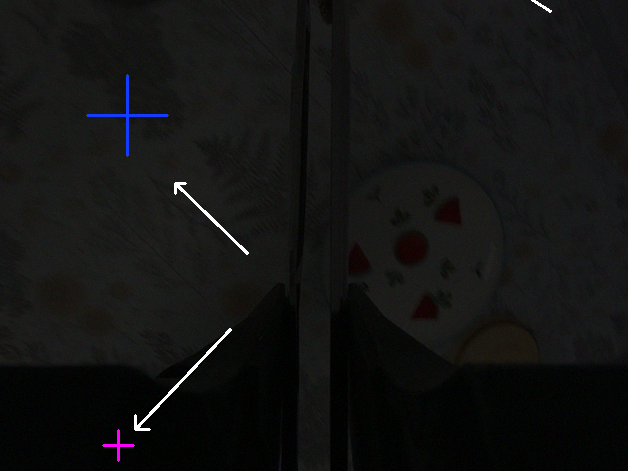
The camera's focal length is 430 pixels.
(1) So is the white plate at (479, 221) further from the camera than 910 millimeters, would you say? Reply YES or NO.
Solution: NO
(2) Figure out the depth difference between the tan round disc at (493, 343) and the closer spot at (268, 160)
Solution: Approximately 72 millimeters.
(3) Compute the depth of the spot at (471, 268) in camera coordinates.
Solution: About 465 millimeters.
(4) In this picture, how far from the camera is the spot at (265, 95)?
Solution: It's about 401 millimeters away.
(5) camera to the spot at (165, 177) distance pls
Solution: 397 millimeters, roughly.
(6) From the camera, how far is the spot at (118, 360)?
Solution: Maybe 418 millimeters.
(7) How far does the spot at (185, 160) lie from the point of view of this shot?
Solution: Roughly 398 millimeters.
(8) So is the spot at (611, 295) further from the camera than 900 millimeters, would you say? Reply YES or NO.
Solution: NO
